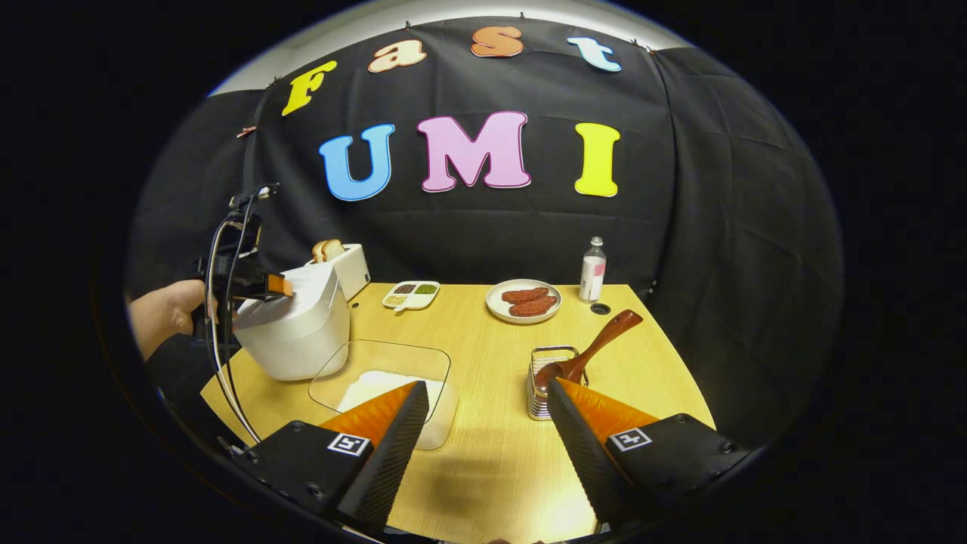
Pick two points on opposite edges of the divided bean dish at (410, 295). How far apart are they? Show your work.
Physical size: about 16.9 cm
Edge pixels: (382, 300), (438, 291)
Apparent size = sqrt((438 - 382)^2 + (300 - 291)^2) = 57 px
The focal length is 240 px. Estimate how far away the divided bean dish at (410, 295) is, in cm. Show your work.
Distance from the camera = focal length * physical size / apparent size = 240 * 16.9 / 57 = 71.2 cm
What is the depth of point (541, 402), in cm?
28.7
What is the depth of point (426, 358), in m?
0.389
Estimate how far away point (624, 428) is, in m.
0.071
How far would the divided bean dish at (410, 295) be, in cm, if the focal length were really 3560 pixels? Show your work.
Distance from the camera = focal length * physical size / apparent size = 3560 * 16.9 / 57 = 1055.5 cm
